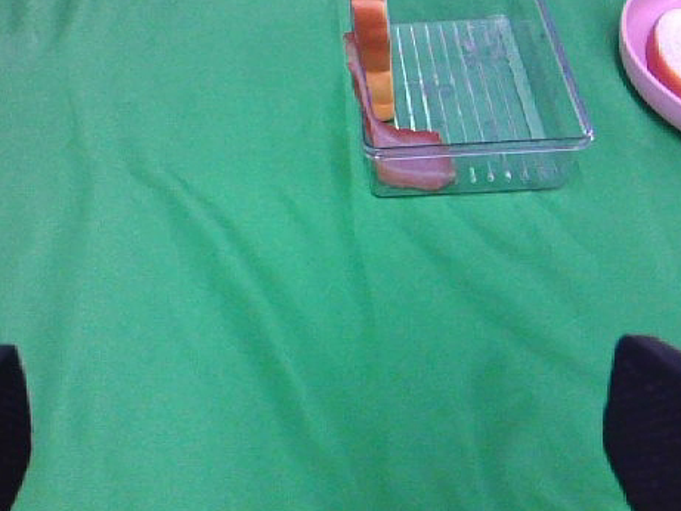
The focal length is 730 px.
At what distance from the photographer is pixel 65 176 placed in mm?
468

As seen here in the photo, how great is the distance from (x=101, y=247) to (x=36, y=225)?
47 mm

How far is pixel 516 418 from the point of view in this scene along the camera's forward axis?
0.376 m

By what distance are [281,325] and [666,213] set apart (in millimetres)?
241

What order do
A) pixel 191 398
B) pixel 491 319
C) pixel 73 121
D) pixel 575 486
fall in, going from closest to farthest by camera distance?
pixel 575 486, pixel 191 398, pixel 491 319, pixel 73 121

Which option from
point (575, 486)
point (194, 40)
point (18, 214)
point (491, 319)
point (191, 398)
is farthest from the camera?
point (194, 40)

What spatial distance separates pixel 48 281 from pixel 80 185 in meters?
0.073

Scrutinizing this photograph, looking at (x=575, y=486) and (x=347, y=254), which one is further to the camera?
(x=347, y=254)

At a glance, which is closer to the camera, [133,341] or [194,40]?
[133,341]

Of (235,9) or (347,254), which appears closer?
(347,254)

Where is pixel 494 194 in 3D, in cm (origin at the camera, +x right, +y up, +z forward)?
(9.6, 3.8, 45.7)

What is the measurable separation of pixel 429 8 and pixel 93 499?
406mm

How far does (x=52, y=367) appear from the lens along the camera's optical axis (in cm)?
39.2

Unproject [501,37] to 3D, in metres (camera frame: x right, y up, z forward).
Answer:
(0.121, 0.164, 0.542)

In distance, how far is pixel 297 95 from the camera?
51.0cm

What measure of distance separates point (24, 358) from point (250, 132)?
0.658 feet

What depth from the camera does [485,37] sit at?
54.2 centimetres

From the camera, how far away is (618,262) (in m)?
0.428

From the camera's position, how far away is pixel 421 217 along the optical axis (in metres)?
0.447

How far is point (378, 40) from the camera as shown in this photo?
436 millimetres

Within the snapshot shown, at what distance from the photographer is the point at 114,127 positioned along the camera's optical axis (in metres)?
0.493

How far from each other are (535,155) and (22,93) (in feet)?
1.172

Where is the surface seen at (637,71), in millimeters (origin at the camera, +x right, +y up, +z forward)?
(197, 123, 488)
